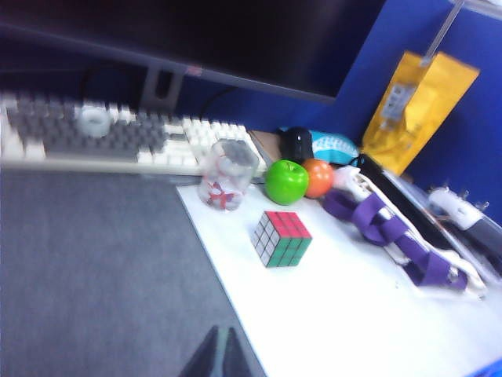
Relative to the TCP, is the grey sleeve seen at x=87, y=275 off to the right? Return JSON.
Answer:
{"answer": false}
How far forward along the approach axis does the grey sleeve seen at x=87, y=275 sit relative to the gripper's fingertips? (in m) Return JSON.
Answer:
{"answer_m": 0.209}
